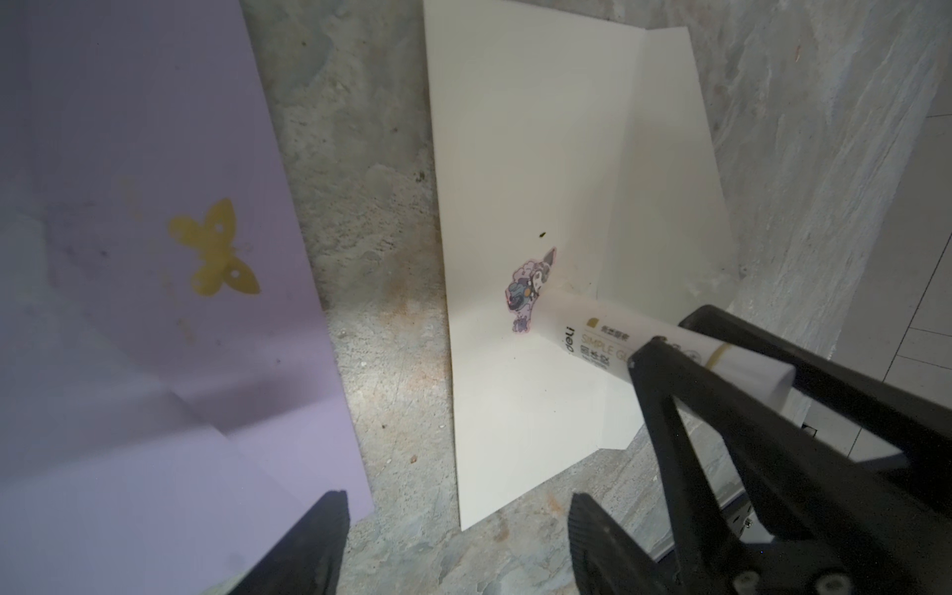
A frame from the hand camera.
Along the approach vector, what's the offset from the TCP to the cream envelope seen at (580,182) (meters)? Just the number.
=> 0.102
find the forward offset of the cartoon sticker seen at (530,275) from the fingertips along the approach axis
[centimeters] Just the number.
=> 8.5
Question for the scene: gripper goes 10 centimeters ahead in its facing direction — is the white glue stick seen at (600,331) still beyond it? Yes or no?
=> No.
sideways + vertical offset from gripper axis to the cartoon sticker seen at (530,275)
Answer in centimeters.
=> right by 3.5, up by 3.4
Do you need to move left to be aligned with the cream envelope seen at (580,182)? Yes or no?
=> No.
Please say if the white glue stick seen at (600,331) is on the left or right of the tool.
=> right
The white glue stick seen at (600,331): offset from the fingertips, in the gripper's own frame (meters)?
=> right by 0.057, up by 0.024, forward by 0.052
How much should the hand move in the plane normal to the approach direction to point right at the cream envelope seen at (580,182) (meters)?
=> right by 0.059, up by 0.071
